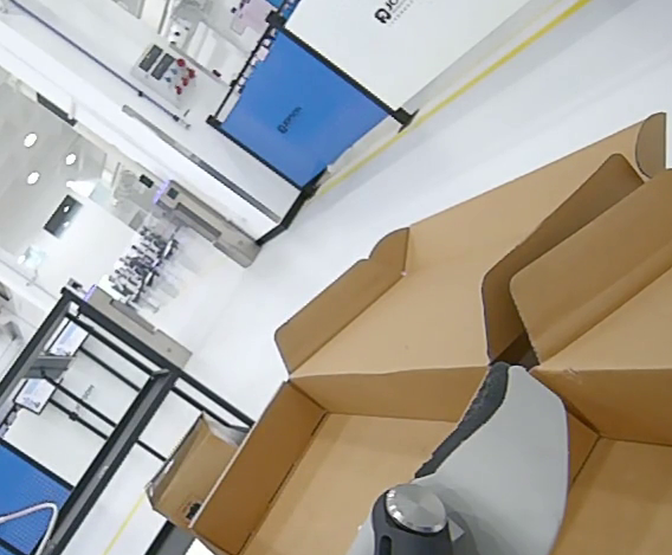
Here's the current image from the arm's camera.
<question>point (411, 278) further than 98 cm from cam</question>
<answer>no</answer>
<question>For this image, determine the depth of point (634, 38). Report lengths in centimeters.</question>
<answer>241.8 cm</answer>
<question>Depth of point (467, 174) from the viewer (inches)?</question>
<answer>113.6 in</answer>
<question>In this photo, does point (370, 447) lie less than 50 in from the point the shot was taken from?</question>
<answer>yes</answer>
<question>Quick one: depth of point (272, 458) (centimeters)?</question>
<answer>64.7 cm</answer>
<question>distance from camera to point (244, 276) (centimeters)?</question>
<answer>494.4 cm</answer>
